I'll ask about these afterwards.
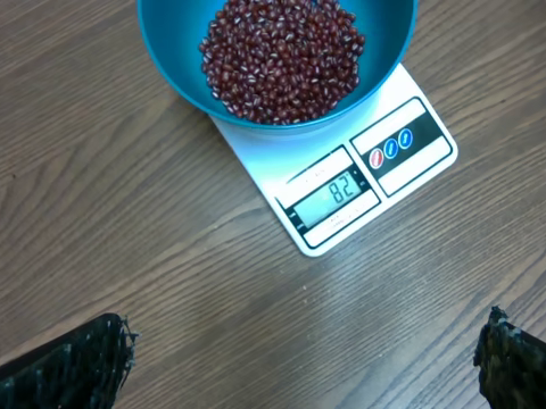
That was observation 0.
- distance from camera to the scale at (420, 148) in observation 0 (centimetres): 28.6
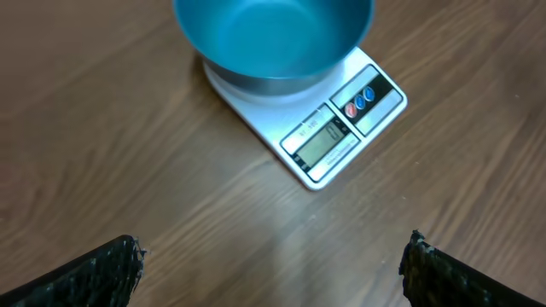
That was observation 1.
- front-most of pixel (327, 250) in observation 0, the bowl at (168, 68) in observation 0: bowl at (168, 68) in observation 0
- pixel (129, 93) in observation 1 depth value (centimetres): 31.0
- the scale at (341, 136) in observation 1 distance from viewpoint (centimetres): 28.6
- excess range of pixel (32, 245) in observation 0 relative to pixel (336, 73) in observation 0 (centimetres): 5.1
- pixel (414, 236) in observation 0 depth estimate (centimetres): 29.4
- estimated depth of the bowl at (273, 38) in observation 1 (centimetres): 29.1
